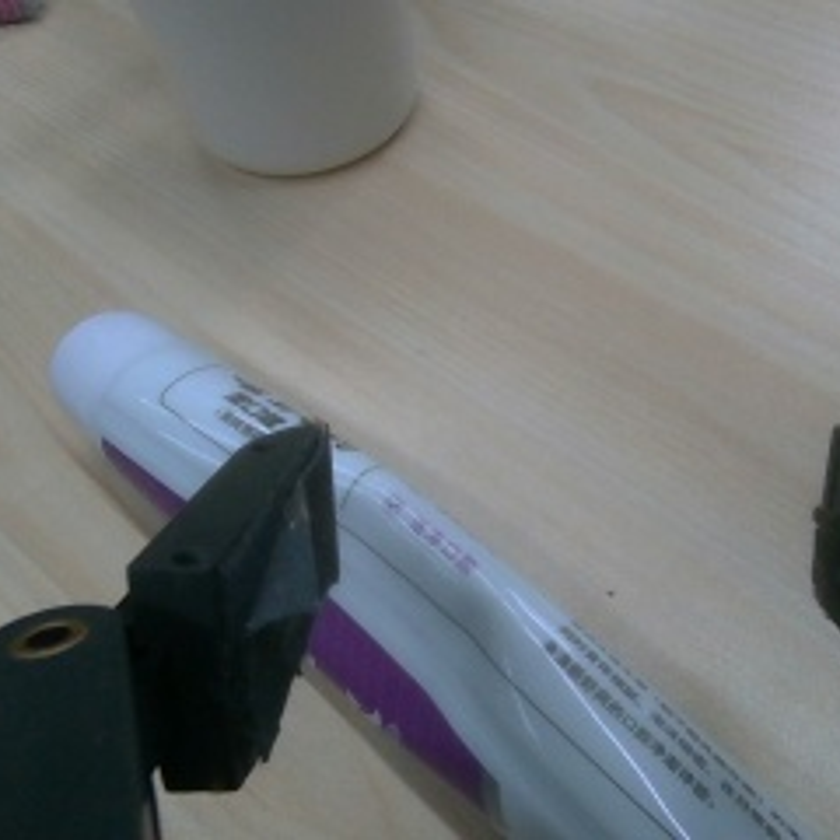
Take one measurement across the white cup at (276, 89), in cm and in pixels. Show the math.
Physical size ≈ 6.7 cm
Edges: (176, 89), (418, 89)
Apparent size = 418 − 176 = 242 px
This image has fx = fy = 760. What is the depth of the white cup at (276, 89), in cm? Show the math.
Distance from the camera = focal length × physical size ÷ apparent size = 760 × 6.7 ÷ 242 = 21.0 cm
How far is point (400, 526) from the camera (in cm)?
12.4
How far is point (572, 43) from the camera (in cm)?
25.0
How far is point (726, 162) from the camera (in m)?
0.216
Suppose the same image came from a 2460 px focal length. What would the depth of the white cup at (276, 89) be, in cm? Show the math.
Distance from the camera = focal length × physical size ÷ apparent size = 2460 × 6.7 ÷ 242 = 68.1 cm
